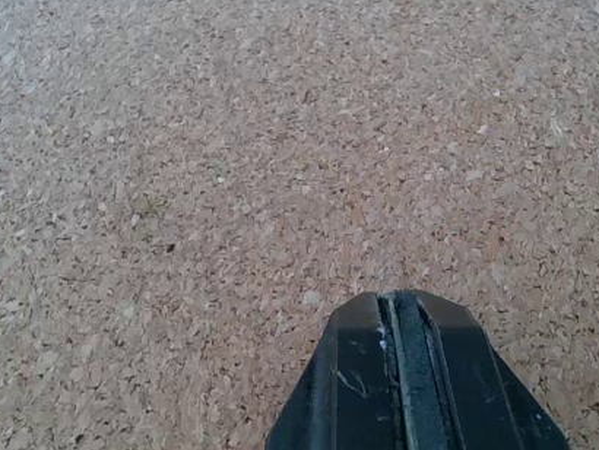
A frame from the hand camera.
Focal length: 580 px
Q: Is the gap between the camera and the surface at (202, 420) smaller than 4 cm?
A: no
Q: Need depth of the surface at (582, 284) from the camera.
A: Depth: 0.106 m.
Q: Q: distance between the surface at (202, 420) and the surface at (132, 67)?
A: Estimated: 0.094 m.
